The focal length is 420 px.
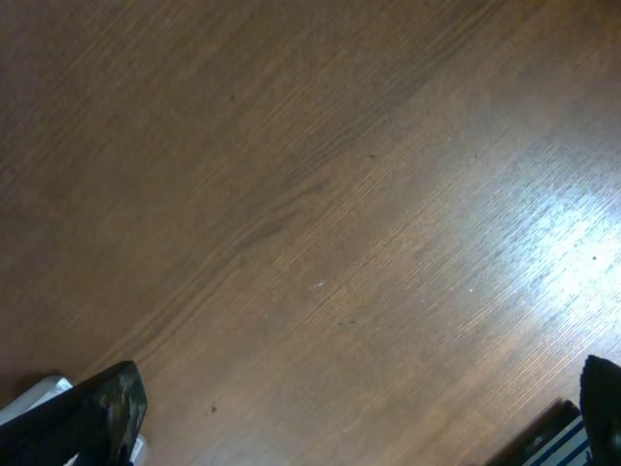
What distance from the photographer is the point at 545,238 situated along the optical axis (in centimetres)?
35.7

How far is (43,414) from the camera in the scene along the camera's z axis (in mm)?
74

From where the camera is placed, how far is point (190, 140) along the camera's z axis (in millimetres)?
347

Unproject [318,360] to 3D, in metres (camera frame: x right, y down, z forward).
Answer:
(0.009, 0.115, 0.381)

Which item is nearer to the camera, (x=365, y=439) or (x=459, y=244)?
(x=459, y=244)

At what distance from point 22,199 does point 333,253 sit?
0.256 m

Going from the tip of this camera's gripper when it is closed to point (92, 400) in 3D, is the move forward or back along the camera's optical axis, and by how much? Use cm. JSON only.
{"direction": "back", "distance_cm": 1.9}

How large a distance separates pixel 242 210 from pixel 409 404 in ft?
0.777

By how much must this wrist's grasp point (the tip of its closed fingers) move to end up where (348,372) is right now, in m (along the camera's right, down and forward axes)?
(0.028, 0.093, 0.289)

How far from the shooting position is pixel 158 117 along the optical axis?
0.344m

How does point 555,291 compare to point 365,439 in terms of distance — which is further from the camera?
point 365,439

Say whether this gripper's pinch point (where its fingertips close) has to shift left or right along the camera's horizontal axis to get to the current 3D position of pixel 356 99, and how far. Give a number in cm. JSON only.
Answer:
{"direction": "right", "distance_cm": 3.0}

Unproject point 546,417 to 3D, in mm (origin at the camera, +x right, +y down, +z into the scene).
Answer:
(232, 181, 391)

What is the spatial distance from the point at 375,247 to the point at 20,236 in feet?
0.967

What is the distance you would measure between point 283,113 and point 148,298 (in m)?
0.195

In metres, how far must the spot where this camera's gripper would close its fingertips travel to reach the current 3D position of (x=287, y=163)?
0.271

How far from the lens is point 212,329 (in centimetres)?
37.7

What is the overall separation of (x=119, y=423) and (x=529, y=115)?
36.4 centimetres

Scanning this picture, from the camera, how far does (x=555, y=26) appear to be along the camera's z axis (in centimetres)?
32.5

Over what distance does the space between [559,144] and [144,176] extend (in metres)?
0.350

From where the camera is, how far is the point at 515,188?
34.9 cm

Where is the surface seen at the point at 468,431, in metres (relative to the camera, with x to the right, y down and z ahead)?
(0.154, 0.193, 0.395)

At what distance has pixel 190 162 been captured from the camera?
0.350 meters

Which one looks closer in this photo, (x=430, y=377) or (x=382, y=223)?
(x=382, y=223)

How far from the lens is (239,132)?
1.131 ft
